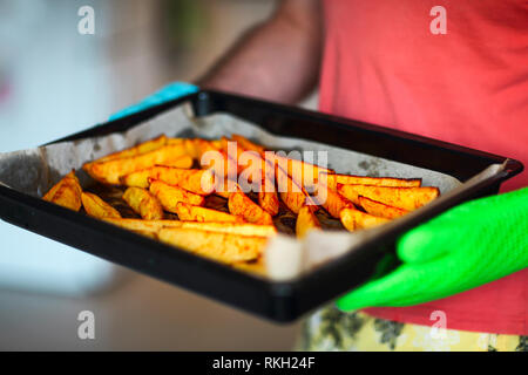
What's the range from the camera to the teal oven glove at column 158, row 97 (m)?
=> 0.902 m or so.
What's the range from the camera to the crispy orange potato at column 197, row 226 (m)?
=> 0.668 m or so.
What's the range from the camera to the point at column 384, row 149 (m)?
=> 0.786 m or so.
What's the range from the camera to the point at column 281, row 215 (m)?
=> 0.730 m or so.
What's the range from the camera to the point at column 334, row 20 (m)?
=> 0.835 m or so.
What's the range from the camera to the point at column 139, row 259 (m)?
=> 0.624 m or so.
